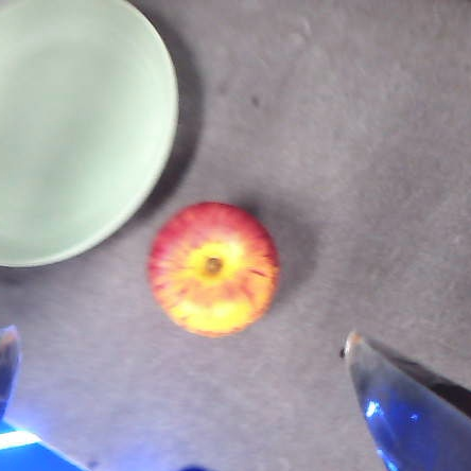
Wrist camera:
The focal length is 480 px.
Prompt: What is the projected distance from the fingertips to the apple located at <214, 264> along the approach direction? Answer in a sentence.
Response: Moving straight along its axis, the tool tip reaches the level of the apple located at <214, 264> after 10.1 cm.

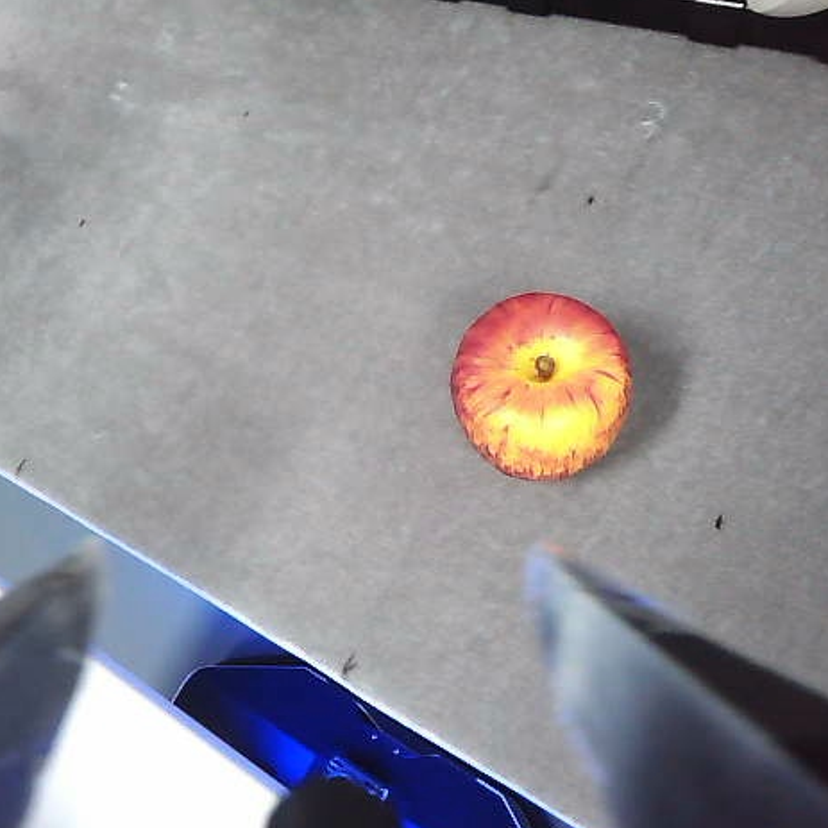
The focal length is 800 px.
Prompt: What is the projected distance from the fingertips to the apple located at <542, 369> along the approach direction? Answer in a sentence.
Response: Moving straight along its axis, the tool tip reaches the level of the apple located at <542, 369> after 17.8 cm.

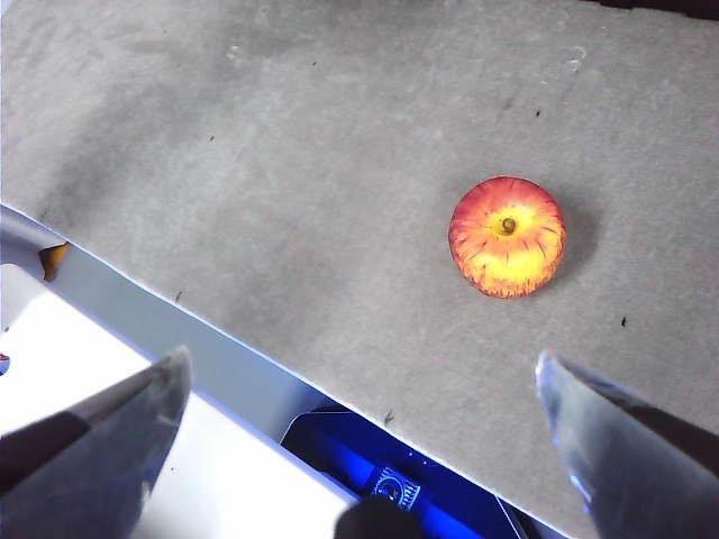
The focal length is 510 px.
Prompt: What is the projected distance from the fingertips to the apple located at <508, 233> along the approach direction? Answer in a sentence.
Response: Moving straight along its axis, the tool tip reaches the level of the apple located at <508, 233> after 17.1 cm.

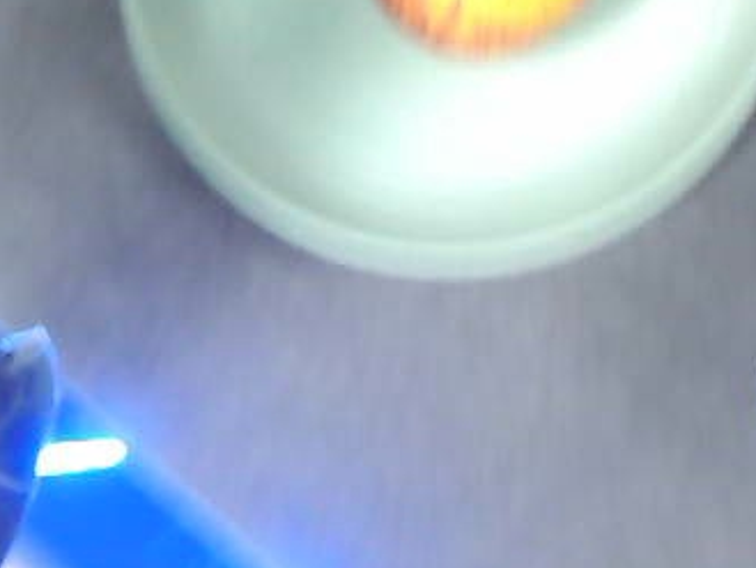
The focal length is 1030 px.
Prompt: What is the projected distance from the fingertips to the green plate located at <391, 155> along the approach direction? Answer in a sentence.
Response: Moving straight along its axis, the tool tip reaches the level of the green plate located at <391, 155> after 18.8 cm.

